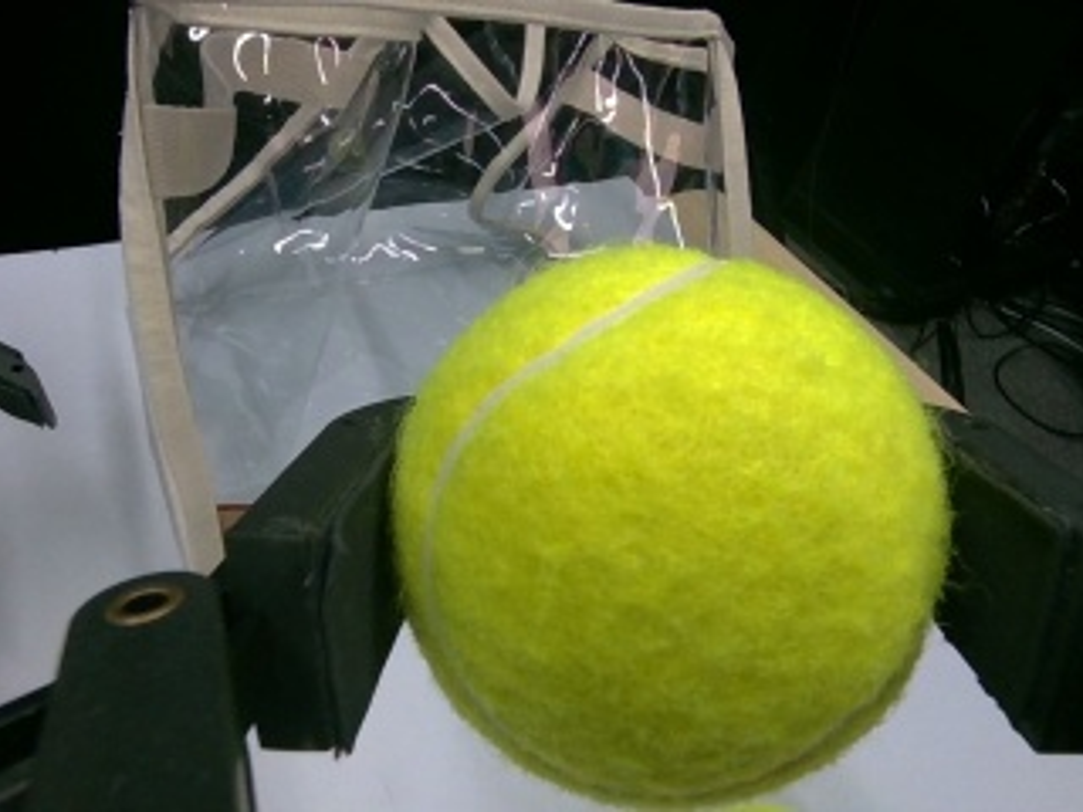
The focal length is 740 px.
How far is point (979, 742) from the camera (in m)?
0.291
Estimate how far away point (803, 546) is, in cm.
6.7
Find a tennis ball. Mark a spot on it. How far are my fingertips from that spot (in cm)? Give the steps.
Where the fingertips would meet: at (652, 448), depth ≈ 11.2 cm
Tennis ball: at (671, 505), depth ≈ 6.6 cm
Ahead = object depth - fingertip depth = 6.6 - 11.2 = -4.6 cm
Right of the fingertips ≈ -0.2 cm
Down from the fingertips ≈ 0.2 cm
Total distance = sqrt(ahead^2 + right^2 + down^2) = sqrt((-4.6)^2 + (-0.2)^2 + 0.2^2) = 4.6 cm
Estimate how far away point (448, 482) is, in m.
0.073
